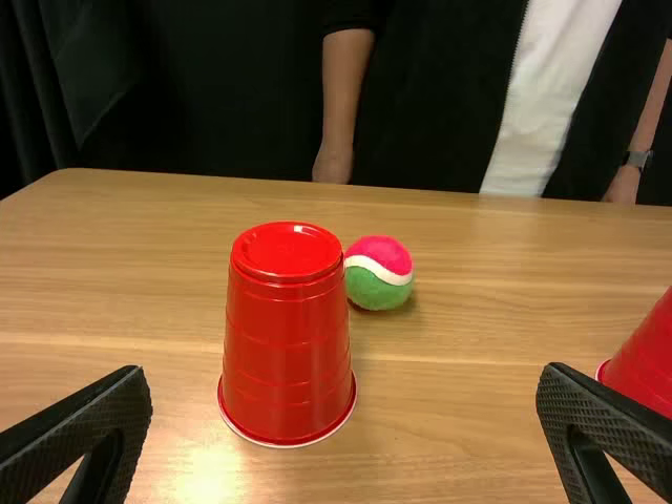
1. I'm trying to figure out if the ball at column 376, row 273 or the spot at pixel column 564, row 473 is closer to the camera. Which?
The spot at pixel column 564, row 473.
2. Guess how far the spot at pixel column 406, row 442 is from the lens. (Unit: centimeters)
Approx. 25.4 centimeters.
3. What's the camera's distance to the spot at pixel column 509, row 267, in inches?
Approx. 17.6 inches.
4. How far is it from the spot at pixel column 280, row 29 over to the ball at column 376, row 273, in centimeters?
Approx. 41.9 centimeters.
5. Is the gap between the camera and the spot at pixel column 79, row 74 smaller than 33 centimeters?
No.
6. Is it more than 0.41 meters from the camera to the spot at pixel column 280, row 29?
Yes.
